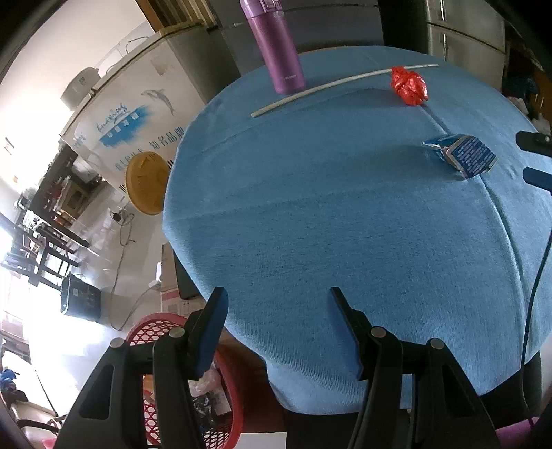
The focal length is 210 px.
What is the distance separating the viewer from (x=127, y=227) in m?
1.294

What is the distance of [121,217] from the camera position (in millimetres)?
1349

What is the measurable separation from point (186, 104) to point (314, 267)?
3.178ft

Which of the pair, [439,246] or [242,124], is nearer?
[439,246]

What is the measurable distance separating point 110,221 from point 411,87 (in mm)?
2060

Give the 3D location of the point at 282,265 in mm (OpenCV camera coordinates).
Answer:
(7, 25, 192)

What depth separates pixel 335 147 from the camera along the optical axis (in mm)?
239

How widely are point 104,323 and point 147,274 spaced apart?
1.908 ft

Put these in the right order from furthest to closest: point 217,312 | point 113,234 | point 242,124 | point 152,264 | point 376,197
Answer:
point 113,234 → point 152,264 → point 242,124 → point 376,197 → point 217,312

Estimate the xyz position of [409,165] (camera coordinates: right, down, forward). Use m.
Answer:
(0.155, -0.082, 0.198)

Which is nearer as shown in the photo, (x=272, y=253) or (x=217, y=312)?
(x=217, y=312)

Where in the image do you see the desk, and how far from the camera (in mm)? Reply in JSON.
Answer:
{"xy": [277, 331], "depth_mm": 167}

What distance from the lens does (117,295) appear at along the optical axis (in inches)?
41.70

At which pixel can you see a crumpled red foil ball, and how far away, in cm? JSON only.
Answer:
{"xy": [409, 85], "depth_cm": 21.5}

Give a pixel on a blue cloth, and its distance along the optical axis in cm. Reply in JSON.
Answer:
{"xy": [310, 207], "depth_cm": 21.0}

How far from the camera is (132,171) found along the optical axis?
770 millimetres

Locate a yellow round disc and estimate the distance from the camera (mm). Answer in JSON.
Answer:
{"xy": [147, 182], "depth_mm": 843}

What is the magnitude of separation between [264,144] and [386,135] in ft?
0.551

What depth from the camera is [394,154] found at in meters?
0.210

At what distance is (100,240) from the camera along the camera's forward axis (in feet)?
4.579

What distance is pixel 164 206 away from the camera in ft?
0.896
